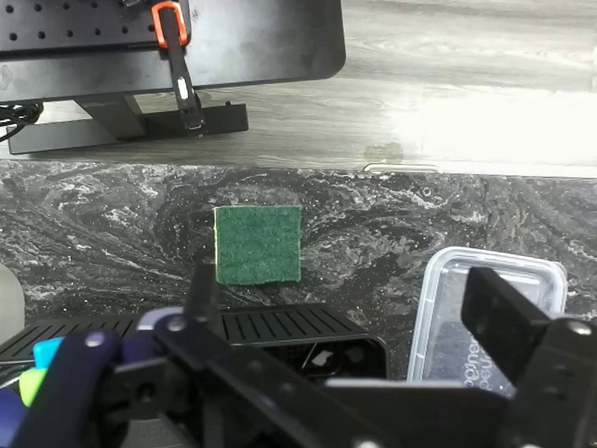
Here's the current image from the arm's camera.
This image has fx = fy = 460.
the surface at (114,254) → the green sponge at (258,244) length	134mm
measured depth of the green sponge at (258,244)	428mm
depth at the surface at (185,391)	112mm
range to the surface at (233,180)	434mm
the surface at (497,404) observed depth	94mm
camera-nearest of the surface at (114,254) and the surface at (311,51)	The surface at (114,254)
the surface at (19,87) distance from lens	408mm
